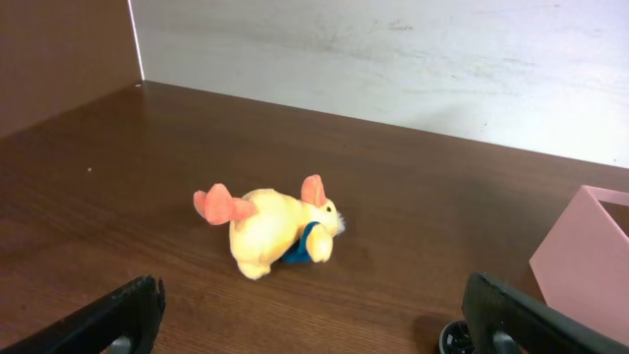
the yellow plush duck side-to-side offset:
Left: 2.7 cm.
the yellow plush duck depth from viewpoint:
28.0 cm.
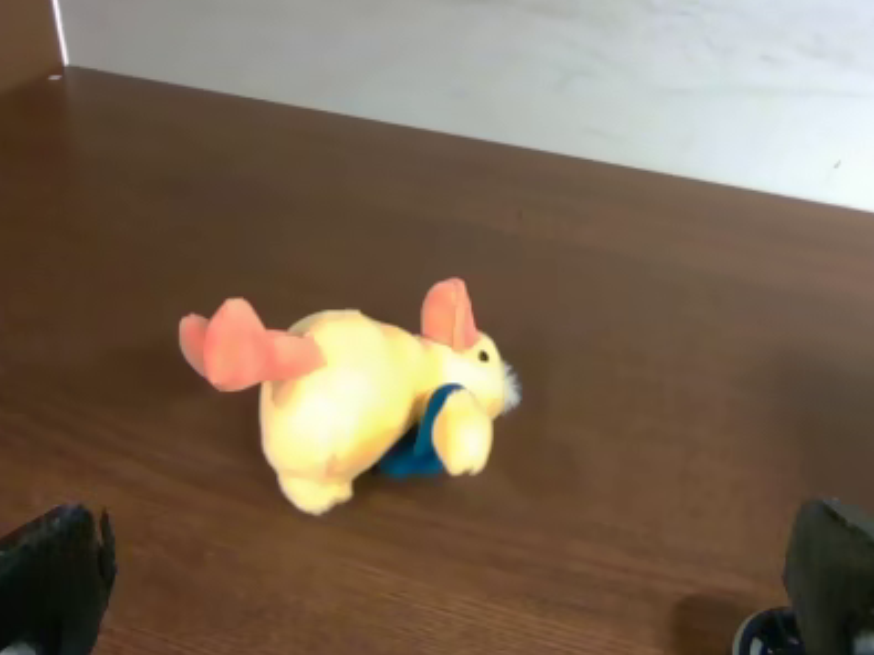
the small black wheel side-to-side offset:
Right: 10.8 cm.
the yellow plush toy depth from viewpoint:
27.9 cm.
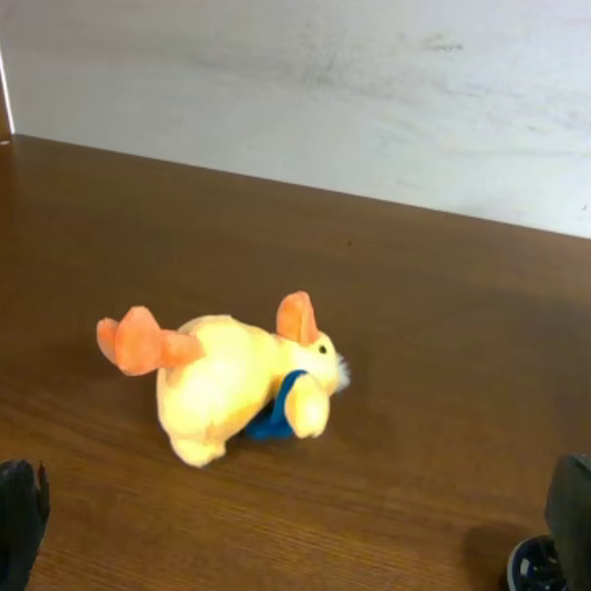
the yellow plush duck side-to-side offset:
Left: 2.7 cm.
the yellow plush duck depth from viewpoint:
28.0 cm.
